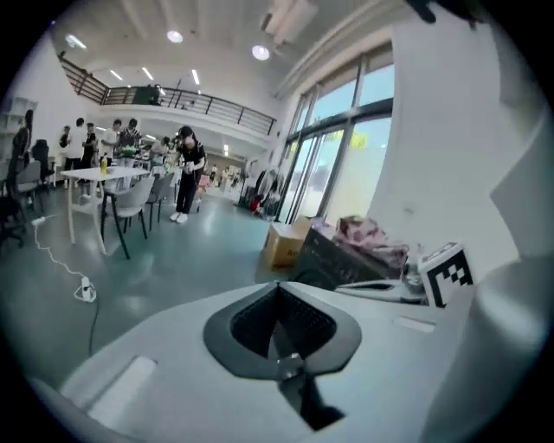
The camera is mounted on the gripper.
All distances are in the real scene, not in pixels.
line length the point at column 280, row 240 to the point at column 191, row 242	122 cm
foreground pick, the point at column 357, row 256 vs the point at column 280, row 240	the point at column 357, row 256
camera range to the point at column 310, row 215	254 cm
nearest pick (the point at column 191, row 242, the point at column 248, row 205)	the point at column 191, row 242
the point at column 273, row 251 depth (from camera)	166 cm
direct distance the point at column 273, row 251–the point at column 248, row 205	317 cm
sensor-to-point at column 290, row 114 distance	381 cm
